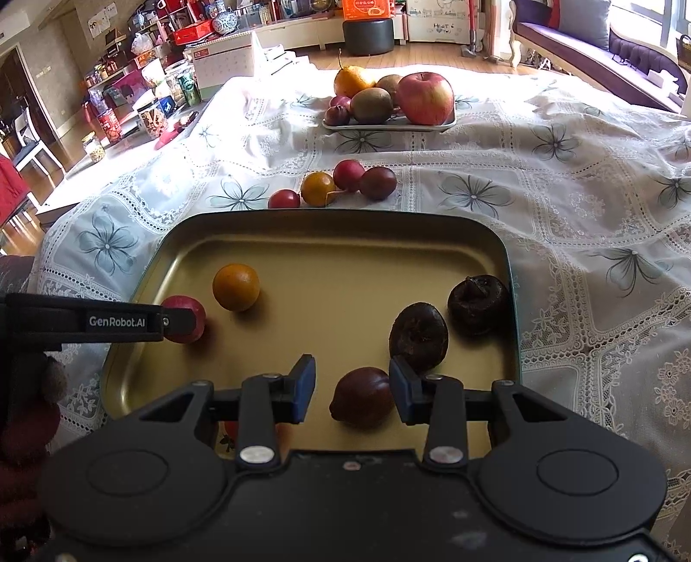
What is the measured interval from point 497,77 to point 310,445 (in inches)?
34.07

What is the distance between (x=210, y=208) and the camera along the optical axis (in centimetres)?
34.0

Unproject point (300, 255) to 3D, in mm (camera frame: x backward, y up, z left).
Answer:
(-285, 25, 48)

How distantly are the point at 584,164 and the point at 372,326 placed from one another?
13.22 inches

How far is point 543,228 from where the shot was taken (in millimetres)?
272

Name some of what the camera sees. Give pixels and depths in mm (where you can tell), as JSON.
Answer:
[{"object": "orange fruit", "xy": [236, 288], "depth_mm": 239}, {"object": "dark plum", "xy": [363, 397], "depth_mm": 158}, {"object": "lace cloth", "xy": [561, 194]}]

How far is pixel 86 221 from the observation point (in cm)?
25.9

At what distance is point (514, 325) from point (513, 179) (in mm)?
213

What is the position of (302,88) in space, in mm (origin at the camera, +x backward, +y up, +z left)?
(-530, 371, 98)

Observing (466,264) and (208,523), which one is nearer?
(208,523)

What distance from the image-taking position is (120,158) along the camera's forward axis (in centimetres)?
85.8

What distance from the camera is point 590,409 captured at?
13.6cm

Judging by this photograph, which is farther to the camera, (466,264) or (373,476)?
(466,264)

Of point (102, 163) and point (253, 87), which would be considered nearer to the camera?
point (253, 87)

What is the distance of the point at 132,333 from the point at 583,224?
388 mm

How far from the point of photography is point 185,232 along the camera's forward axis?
297 mm

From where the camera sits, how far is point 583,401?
145 mm

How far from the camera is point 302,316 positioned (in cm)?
25.0
